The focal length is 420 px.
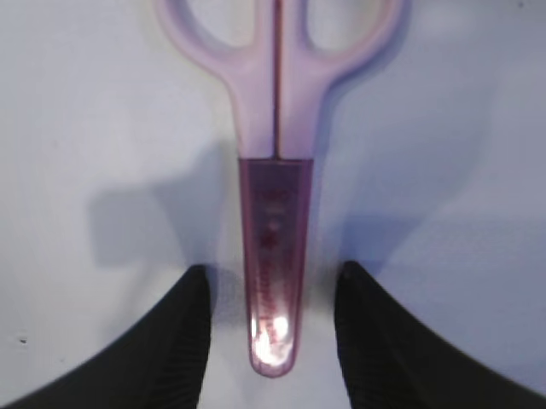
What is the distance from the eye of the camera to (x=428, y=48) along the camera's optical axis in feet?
0.313

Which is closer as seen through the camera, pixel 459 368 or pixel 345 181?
pixel 459 368

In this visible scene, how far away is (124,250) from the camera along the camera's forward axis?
4.64 inches

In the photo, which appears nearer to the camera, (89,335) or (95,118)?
(95,118)

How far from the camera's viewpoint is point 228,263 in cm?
11.8

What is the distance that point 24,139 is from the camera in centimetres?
10.8

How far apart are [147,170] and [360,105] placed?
0.185 feet

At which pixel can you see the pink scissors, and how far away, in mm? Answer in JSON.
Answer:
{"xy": [275, 170], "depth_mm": 102}

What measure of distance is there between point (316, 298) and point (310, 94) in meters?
0.059

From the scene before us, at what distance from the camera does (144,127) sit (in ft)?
0.344

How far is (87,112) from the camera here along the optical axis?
104mm

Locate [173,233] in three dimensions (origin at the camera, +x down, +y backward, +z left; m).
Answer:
(0.013, -0.115, 0.028)

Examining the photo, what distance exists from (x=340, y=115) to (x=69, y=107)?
6.7cm

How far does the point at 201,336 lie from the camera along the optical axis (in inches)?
4.17

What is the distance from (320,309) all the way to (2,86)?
0.102 meters

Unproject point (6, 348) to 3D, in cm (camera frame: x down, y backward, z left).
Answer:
(5.1, -13.3, 8.5)

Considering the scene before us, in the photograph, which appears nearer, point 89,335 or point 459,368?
point 459,368

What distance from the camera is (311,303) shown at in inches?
4.79
